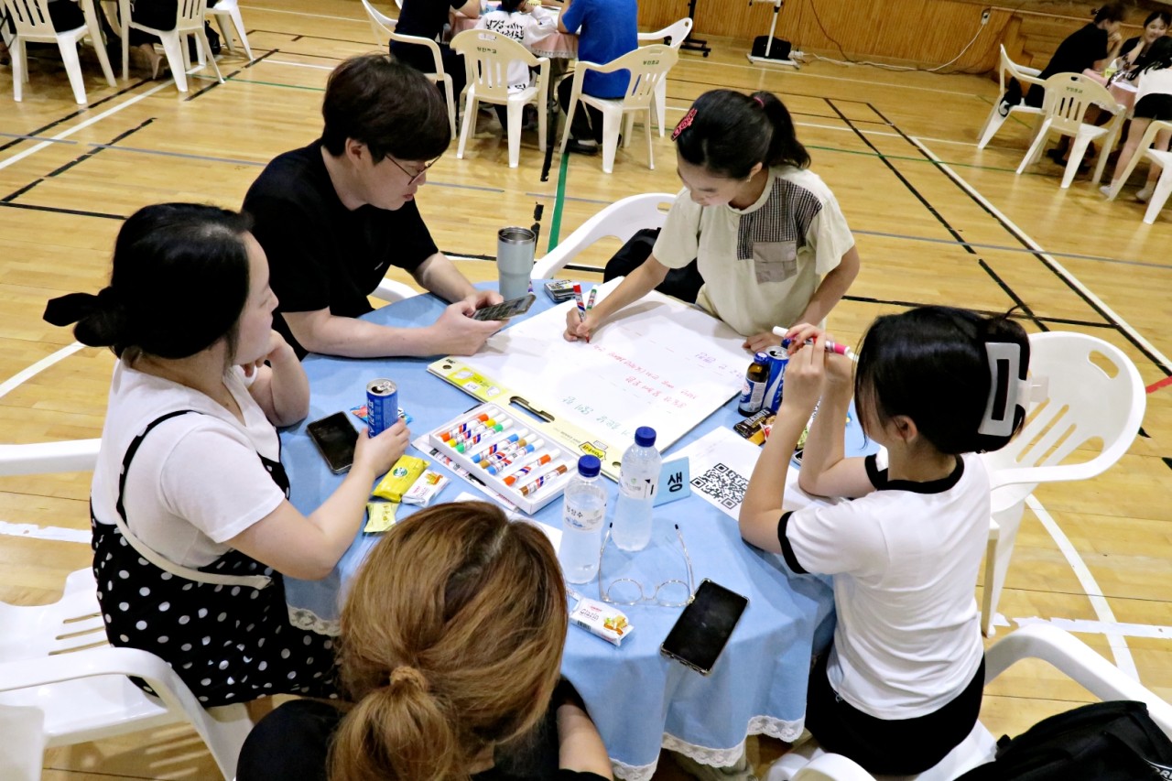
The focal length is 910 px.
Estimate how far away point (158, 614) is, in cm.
140.9
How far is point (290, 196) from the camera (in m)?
1.761
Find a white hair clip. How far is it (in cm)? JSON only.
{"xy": [1008, 388], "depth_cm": 127.9}
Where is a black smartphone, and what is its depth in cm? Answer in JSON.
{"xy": [704, 626], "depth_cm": 131.0}
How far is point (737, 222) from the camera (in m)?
2.008
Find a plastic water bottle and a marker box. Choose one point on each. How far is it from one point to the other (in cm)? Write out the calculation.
Plastic water bottle: at (582, 522), depth ~ 131.2 cm
Marker box: at (515, 464), depth ~ 153.1 cm
Offset in the image plane ~ 13.0 cm
Depth offset = 153.1 - 131.2 = 21.9 cm
Distance = sqrt(offset in the image plane**2 + depth offset**2) = sqrt(13.0**2 + 21.9**2) = 25.5 cm
